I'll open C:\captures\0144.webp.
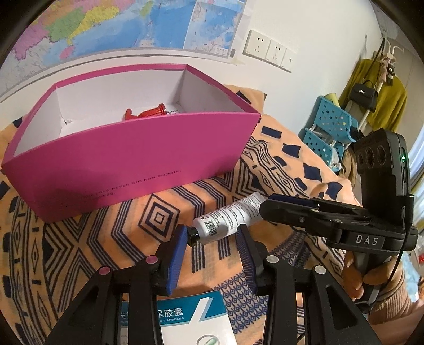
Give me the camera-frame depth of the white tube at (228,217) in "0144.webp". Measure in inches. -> 5.4 inches
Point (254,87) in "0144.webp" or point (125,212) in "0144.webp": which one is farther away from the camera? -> point (254,87) in "0144.webp"
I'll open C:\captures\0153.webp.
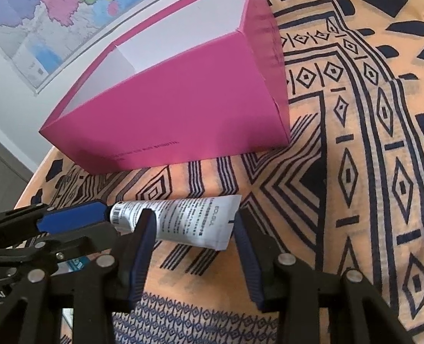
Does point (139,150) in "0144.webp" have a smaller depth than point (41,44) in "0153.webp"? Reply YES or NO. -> YES
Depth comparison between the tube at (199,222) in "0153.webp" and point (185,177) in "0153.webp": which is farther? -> point (185,177) in "0153.webp"
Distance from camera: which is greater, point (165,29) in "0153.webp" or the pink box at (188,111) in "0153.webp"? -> point (165,29) in "0153.webp"
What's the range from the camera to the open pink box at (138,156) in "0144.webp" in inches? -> 5.5 inches
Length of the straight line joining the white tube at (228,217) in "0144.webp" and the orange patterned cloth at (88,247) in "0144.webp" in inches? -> 5.9 inches
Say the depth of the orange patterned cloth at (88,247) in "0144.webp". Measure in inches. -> 5.0 inches
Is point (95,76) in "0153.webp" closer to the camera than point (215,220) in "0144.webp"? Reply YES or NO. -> NO
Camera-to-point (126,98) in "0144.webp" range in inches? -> 10.8 inches
